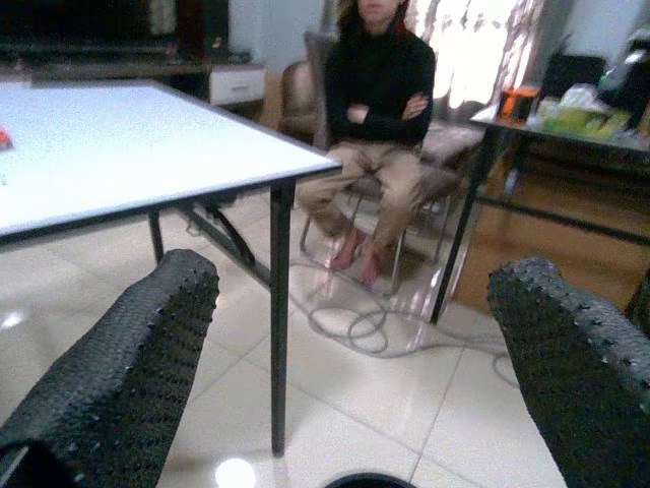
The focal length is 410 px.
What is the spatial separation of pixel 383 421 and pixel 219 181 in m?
0.807

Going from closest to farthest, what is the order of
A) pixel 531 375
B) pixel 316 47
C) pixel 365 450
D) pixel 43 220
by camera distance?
pixel 531 375 → pixel 43 220 → pixel 365 450 → pixel 316 47

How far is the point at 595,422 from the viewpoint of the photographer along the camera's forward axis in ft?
0.218

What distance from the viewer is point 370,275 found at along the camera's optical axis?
153.5 centimetres

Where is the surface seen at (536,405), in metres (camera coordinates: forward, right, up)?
(0.084, 0.044, -0.034)

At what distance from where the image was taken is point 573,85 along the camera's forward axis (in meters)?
1.208

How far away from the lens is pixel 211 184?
53.1cm

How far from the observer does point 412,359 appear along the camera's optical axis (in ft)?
4.124

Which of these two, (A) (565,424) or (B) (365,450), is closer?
(A) (565,424)

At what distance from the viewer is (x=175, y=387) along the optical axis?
73 mm

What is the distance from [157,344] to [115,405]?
1.2 centimetres

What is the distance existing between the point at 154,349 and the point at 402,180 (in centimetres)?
131.6

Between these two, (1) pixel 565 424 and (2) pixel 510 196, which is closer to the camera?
(1) pixel 565 424

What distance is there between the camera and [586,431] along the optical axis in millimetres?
69

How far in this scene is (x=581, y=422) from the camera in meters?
0.070

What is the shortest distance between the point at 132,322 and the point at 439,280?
1648 mm

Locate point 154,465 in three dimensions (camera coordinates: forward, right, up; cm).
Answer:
(7.0, -2.9, -3.9)
